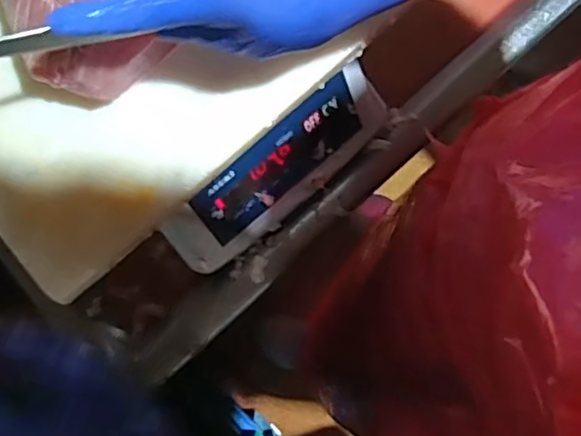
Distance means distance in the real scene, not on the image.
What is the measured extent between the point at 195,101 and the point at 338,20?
0.134 m

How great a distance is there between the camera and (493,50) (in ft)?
1.965

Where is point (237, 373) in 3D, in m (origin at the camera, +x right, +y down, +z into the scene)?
(-0.121, 0.336, 1.368)

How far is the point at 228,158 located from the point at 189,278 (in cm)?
19.3

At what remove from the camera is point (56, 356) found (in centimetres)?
27.4

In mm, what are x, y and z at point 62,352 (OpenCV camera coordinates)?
(-104, 61, 277)

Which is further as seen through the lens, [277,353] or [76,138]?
[277,353]

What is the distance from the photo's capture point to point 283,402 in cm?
139.7

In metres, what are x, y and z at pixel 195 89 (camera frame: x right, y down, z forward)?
(-0.068, -0.091, 0.419)

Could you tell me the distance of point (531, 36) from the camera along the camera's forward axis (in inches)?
23.73

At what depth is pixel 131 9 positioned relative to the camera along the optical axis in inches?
11.99

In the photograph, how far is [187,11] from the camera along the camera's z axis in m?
0.310

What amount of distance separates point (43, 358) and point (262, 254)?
30.1cm

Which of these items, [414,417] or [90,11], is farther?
[414,417]

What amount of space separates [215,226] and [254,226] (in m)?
0.041

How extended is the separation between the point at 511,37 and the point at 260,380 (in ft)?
3.195

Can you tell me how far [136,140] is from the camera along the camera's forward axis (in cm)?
40.8

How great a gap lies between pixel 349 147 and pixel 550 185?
0.323 meters

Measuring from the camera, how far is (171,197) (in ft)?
1.330

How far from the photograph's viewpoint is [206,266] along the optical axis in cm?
53.3

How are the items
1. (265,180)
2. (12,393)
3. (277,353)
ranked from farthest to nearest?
(277,353)
(265,180)
(12,393)

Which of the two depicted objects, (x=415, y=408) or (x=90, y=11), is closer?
(x=90, y=11)

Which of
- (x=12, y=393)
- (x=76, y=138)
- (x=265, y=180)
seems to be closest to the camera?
(x=12, y=393)
